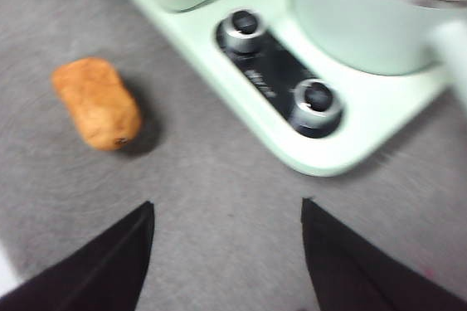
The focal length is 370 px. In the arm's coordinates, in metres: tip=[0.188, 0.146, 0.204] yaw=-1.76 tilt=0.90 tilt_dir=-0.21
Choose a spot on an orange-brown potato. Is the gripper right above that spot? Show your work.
Orange-brown potato: at (97, 103)
Where the gripper would land: (217, 284)
Error right in the image ≈ -0.095 m
Error up in the image ≈ 0.121 m
Image right, in the arm's axes = (cos(yaw), sin(yaw)) = (cos(-1.76), sin(-1.76)) = (-0.188, -0.982)
Image up, in the arm's axes = (-sin(yaw), cos(yaw)) = (0.982, -0.188)
Move = error right × image right + error up × image up = -0.095 × (-0.188, -0.982) + 0.121 × (0.982, -0.188) = (0.137, 0.071) m
Target = tip + move = (0.188, 0.146) + (0.137, 0.071) = (0.325, 0.217) m
Distance to move = √(0.137² + 0.071²) = 0.154 m
Lined up (within 0.02 m)? 0.154 ≥ 0.02, so no
